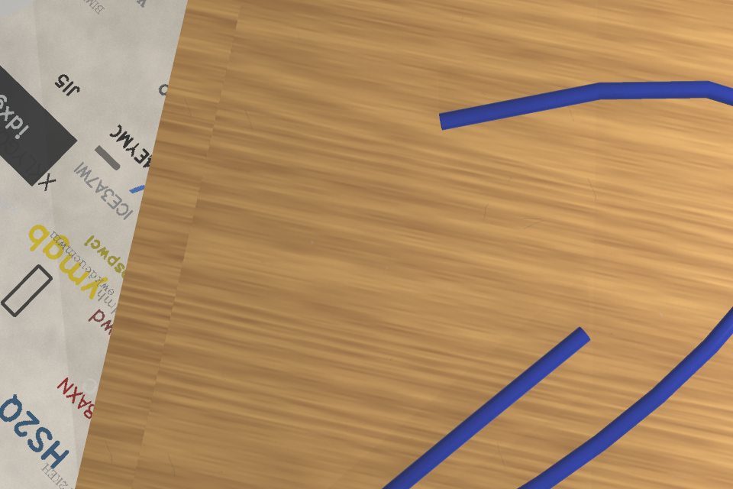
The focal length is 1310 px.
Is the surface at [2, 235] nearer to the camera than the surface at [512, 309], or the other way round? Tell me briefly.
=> Closer: the surface at [512, 309]
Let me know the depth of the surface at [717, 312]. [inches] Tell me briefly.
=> Looks like 14.8 inches.
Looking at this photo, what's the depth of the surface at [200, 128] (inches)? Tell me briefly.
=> 15.2 inches or so.
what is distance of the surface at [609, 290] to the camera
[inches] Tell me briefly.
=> Around 14.9 inches.
